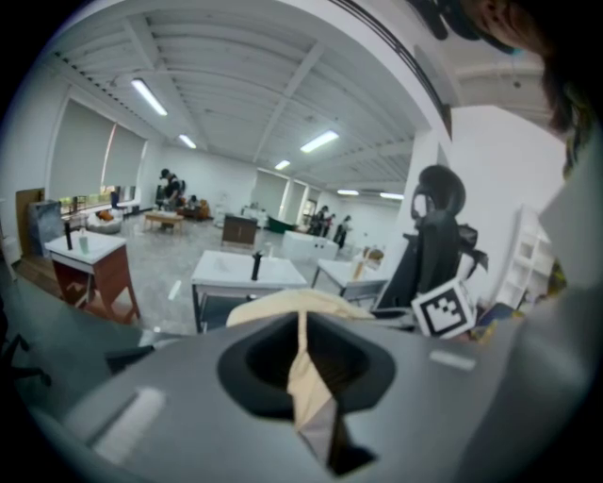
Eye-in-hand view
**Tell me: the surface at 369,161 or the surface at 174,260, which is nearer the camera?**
The surface at 174,260.

